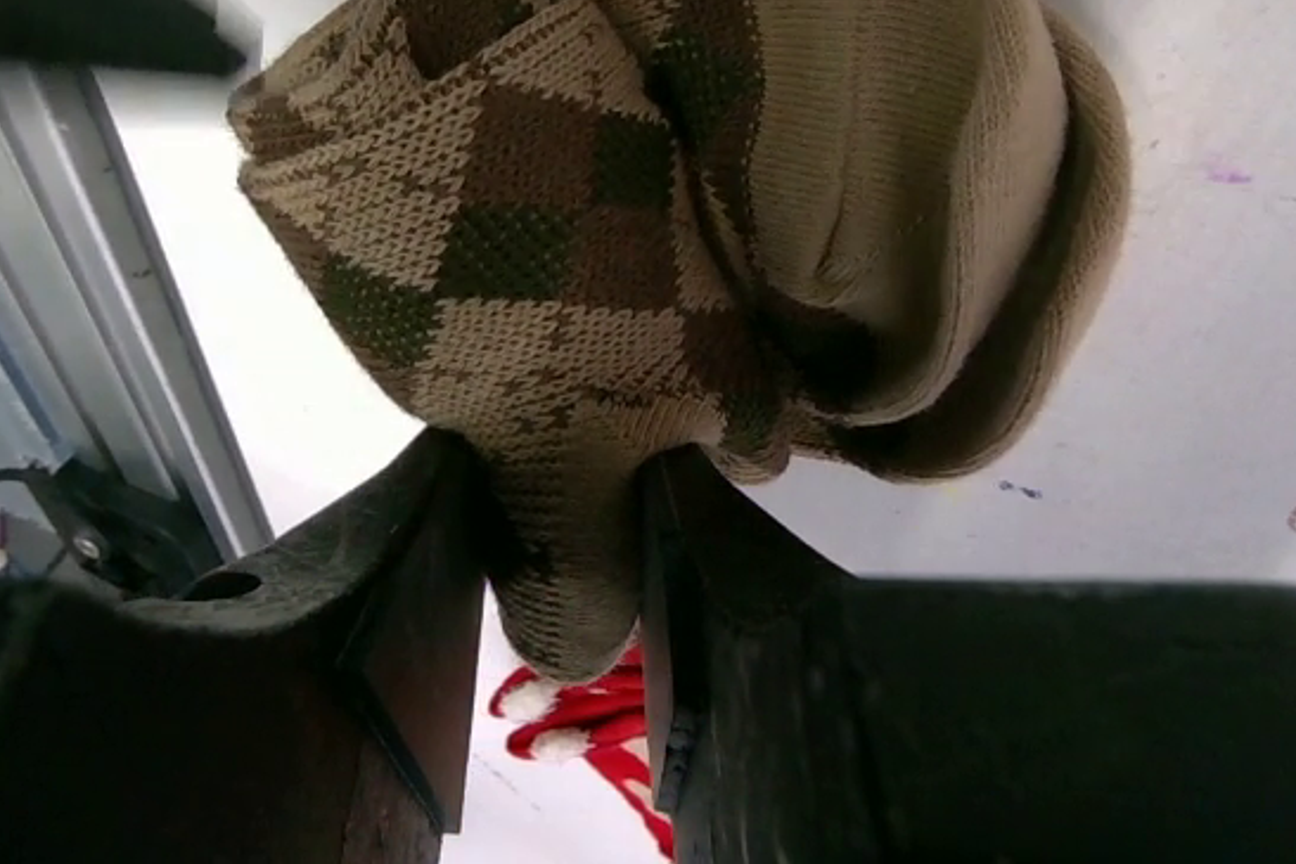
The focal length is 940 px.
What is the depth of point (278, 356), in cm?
21.6
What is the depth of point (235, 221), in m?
0.190
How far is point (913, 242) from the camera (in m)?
0.106
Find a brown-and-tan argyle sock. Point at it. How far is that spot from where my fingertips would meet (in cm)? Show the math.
Where the fingertips would meet: pixel (563, 409), depth ≈ 14.9 cm
Brown-and-tan argyle sock: pixel (738, 166), depth ≈ 11.2 cm
Ahead = object depth − fingertip depth = 11.2 − 14.9 = -3.7 cm
Right of the fingertips ≈ 2.2 cm
Down from the fingertips ≈ -3.4 cm
Total distance = √(ahead² + right² + down²) = √((-3.7)² + 2.2² + (-3.4)²) = 5.5 cm
